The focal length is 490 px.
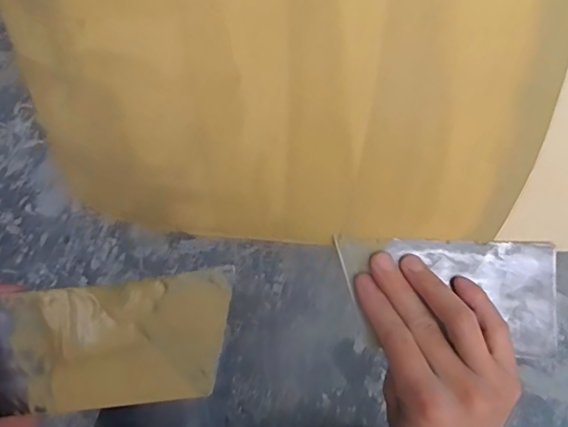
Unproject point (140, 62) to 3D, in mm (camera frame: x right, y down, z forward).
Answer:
(-74, -77, 249)

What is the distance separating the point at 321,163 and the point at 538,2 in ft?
0.430

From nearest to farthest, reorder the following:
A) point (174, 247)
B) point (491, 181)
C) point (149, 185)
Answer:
1. point (491, 181)
2. point (149, 185)
3. point (174, 247)

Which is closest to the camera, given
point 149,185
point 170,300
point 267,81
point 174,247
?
point 170,300

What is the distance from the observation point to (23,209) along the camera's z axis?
1093 millimetres

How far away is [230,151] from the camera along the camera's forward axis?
283 mm

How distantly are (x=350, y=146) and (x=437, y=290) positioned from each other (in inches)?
4.55

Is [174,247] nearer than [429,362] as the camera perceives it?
No

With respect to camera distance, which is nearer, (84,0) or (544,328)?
(84,0)

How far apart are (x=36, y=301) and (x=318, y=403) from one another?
2.612 feet

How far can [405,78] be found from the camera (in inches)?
9.67

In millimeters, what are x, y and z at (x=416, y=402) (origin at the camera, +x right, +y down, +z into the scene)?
(78, 110, 295)

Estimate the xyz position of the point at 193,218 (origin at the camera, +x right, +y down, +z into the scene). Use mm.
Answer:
(-62, 3, 335)

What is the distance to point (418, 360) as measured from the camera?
304 mm

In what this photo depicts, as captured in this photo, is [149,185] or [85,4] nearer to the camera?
[85,4]

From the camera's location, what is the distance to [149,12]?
231 mm

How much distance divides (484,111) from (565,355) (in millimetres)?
904

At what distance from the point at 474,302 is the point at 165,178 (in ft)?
0.708

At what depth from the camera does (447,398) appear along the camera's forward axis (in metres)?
0.290

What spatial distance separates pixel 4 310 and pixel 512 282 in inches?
11.93

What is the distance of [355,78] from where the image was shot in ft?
0.814

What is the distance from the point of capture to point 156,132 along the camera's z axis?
28.0cm

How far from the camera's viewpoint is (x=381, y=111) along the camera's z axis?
258mm
